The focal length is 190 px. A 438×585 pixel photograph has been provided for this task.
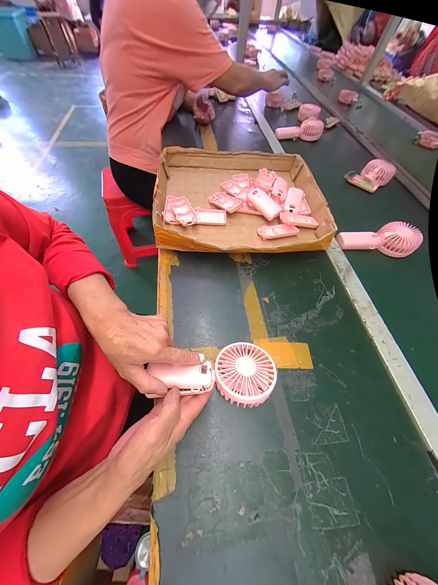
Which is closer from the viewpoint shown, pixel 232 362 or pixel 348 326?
pixel 232 362

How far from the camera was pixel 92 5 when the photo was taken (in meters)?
0.527

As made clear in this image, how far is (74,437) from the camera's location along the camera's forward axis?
0.870 ft

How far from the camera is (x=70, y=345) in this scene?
227 mm

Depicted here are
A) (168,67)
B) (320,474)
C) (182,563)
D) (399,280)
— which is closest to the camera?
(182,563)

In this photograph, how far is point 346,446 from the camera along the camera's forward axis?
27.6 centimetres

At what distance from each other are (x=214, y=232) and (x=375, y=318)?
388 mm

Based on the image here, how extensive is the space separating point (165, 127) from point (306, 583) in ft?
3.616

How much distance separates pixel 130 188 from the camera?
2.533ft

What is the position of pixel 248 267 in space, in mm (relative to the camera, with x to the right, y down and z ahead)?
(67, -57, 425)

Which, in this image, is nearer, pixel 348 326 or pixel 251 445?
pixel 251 445

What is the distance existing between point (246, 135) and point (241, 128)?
6.2 centimetres

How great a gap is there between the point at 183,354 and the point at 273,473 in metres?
0.204

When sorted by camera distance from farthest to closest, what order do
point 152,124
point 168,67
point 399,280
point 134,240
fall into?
point 134,240 → point 152,124 → point 168,67 → point 399,280

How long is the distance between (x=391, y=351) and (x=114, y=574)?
959 mm

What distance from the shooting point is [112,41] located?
51.1 cm

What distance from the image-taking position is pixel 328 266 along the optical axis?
43.8cm

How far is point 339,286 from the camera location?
41.0 centimetres

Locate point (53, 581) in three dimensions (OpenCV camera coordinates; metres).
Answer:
(-0.154, 0.267, 0.173)

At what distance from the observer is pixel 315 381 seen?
0.317m

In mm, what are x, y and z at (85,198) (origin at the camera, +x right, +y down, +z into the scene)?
(-1119, -785, 1571)

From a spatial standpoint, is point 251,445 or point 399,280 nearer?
point 251,445

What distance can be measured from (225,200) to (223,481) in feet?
1.837
